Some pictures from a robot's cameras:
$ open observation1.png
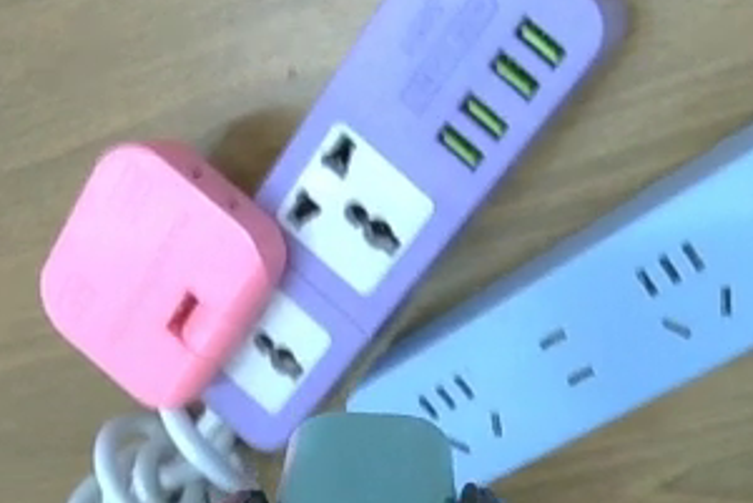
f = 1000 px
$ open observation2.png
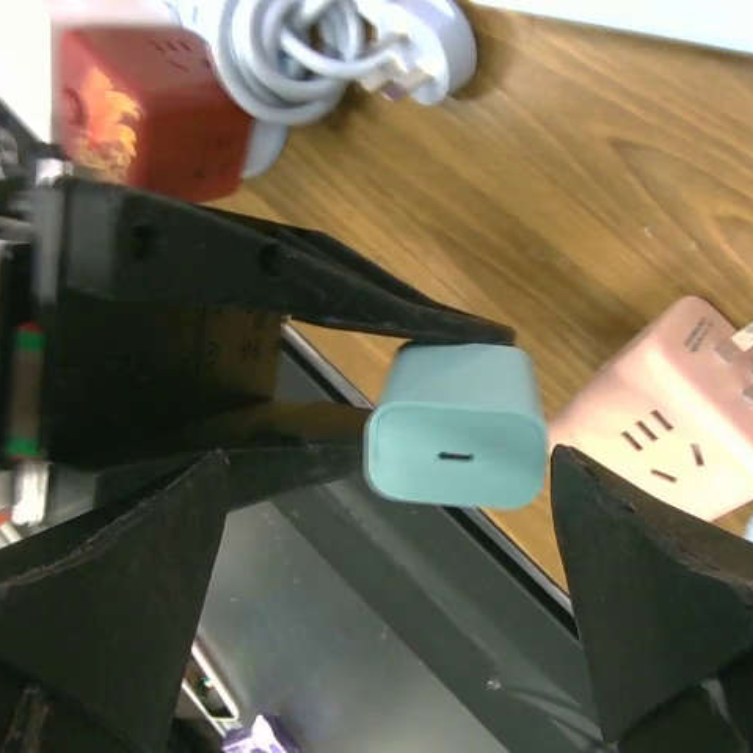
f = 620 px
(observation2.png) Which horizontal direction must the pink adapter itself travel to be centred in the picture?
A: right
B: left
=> B
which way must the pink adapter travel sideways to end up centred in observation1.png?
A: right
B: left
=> A
